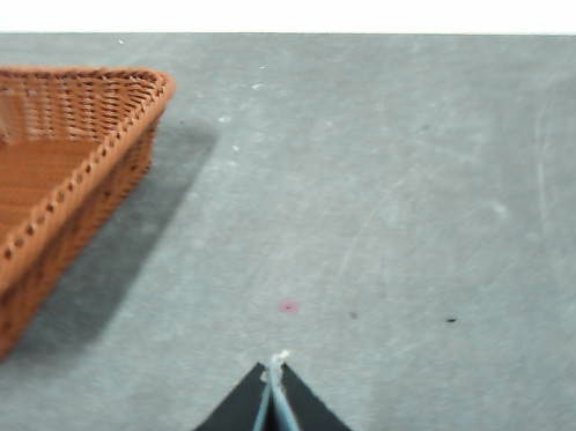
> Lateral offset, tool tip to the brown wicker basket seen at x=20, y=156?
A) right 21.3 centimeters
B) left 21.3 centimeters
B) left 21.3 centimeters
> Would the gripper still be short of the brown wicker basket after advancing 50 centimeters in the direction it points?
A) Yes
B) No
B) No
